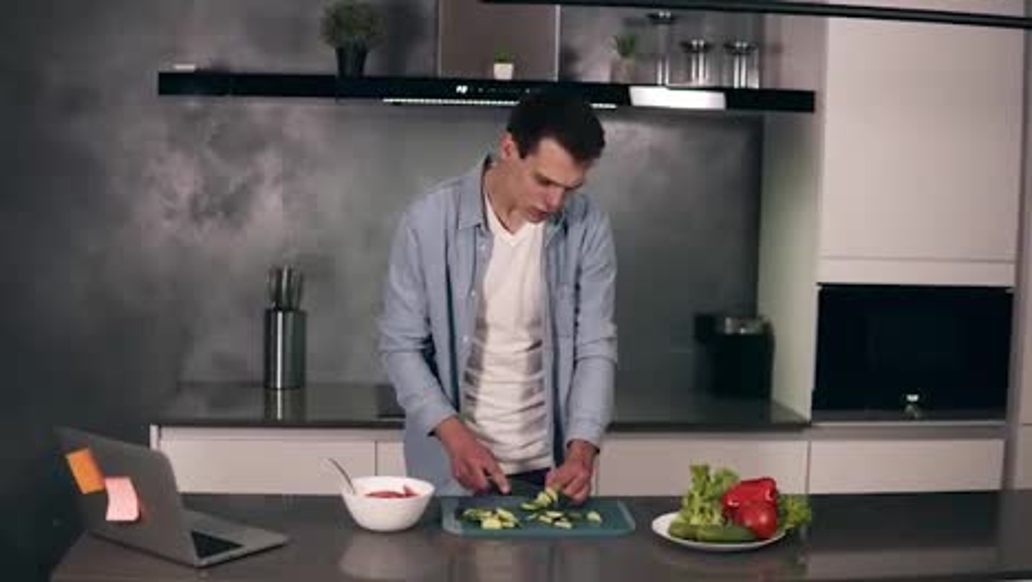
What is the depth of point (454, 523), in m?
2.253
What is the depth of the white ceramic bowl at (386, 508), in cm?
215.4
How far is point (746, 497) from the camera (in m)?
2.217
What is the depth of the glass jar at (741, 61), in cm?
398.0
